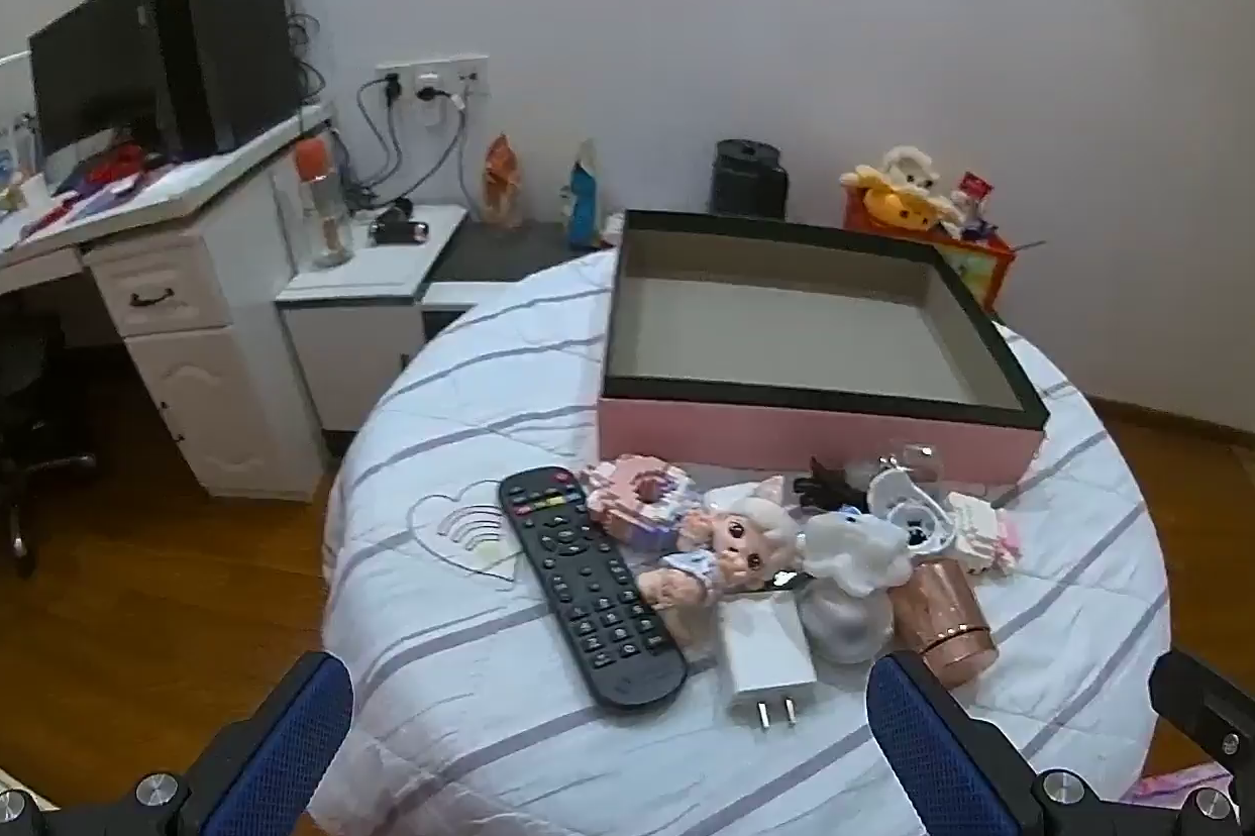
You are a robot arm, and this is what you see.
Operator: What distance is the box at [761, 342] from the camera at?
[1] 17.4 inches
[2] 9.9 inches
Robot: [1] 17.4 inches
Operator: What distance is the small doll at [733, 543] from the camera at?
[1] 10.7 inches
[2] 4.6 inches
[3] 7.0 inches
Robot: [1] 10.7 inches
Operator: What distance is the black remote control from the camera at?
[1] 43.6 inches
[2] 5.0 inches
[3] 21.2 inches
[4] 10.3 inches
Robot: [4] 10.3 inches
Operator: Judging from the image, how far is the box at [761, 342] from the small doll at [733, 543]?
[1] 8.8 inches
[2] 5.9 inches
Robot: [1] 8.8 inches
